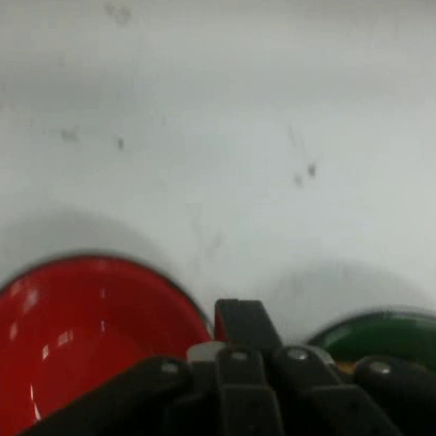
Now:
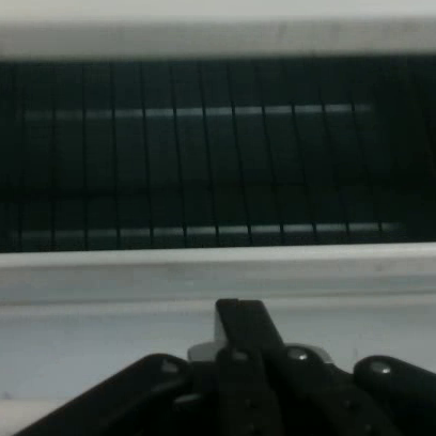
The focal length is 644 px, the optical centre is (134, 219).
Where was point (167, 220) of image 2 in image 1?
out of view
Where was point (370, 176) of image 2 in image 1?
out of view
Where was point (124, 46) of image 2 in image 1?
out of view
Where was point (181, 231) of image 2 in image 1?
out of view
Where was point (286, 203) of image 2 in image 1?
out of view
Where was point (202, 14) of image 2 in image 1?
out of view
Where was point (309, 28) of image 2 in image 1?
out of view
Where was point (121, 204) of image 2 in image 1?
out of view
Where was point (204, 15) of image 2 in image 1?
out of view
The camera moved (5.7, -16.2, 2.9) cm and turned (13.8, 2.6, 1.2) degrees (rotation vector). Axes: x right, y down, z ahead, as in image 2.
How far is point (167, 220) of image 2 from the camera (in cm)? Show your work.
Same point in image 1: out of view, so can't triangulate
Depth ≈ 46.7 cm
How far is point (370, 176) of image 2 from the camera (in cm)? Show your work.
Same point in image 1: out of view, so can't triangulate
Depth ≈ 48.2 cm
